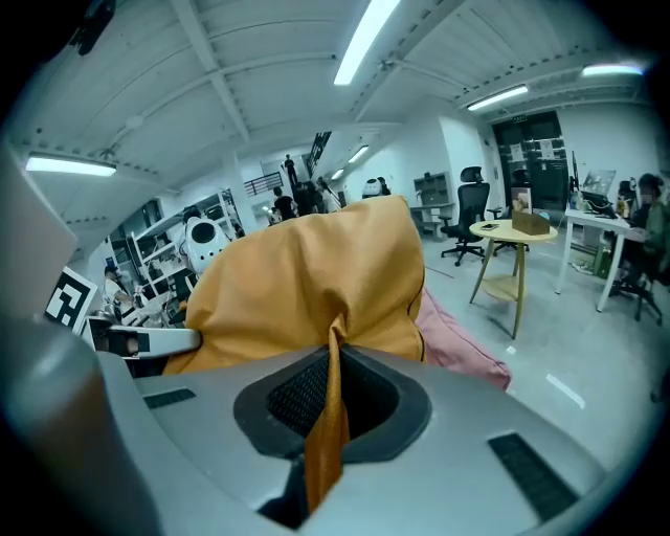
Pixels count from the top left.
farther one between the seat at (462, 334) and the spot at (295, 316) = The seat at (462, 334)
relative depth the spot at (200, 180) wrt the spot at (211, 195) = 1.23 metres
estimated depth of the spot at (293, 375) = 0.07 metres
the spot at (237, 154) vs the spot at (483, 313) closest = The spot at (483, 313)
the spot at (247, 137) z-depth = 1.96 metres
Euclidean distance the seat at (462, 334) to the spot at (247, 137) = 3.38 metres
